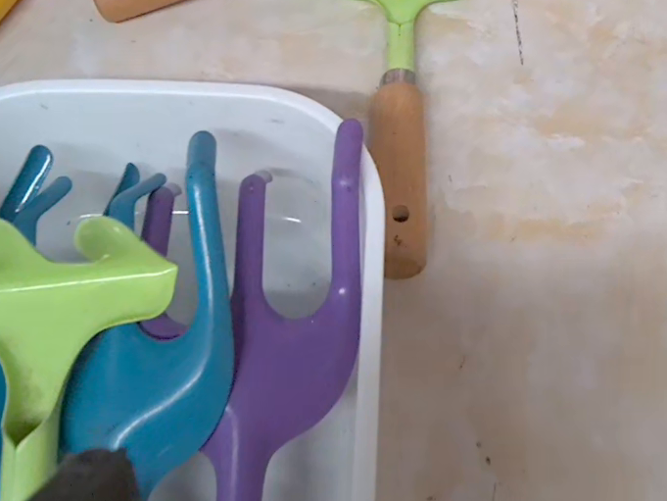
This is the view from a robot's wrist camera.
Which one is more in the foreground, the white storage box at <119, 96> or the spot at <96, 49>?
The white storage box at <119, 96>.
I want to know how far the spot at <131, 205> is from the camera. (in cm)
23.0 cm.
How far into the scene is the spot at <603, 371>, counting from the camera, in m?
0.249 m.
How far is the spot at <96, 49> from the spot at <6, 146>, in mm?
102 mm.
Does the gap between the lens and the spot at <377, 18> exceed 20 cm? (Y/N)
Y.
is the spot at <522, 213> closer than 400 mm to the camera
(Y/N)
Y.
